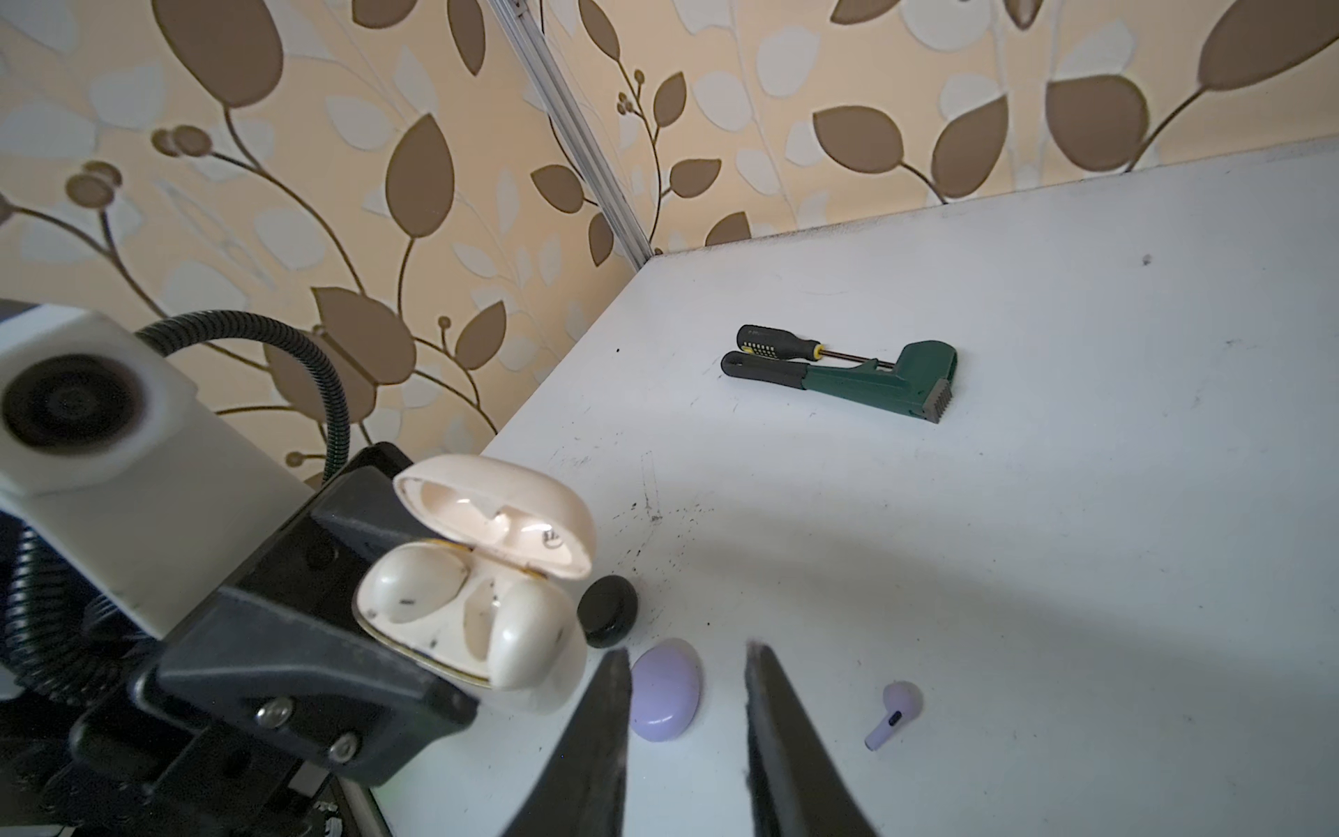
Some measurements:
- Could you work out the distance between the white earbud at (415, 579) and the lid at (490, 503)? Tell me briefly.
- About 0.02 metres.
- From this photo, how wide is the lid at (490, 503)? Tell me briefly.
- About 0.02 metres across.
